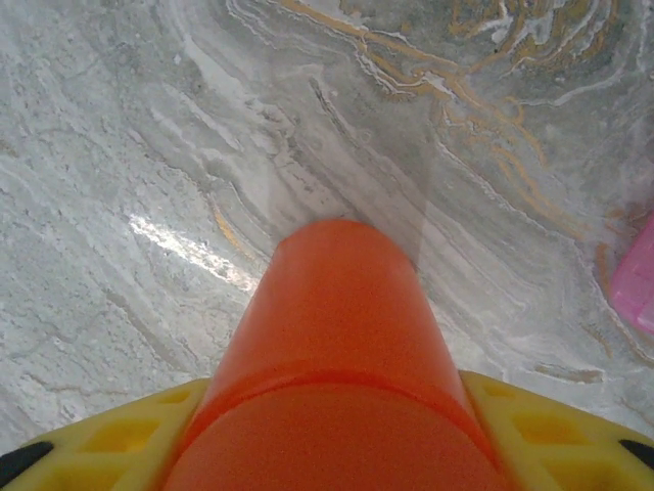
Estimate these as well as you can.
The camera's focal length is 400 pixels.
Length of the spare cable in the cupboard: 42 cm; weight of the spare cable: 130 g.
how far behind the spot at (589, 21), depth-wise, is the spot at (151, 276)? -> 0.039 m
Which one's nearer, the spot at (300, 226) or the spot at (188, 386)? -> the spot at (188, 386)
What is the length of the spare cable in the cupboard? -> 42 cm
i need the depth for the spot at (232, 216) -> 0.144 m
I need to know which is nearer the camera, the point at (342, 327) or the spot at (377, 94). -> the point at (342, 327)
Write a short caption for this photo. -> A gripper camera looks down on an object held above a grey marbled surface.
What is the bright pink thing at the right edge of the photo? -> It is a smooth pink object, only partly in view, so I can't be sure what it is.
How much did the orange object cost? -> I can't tell its price from the photo.
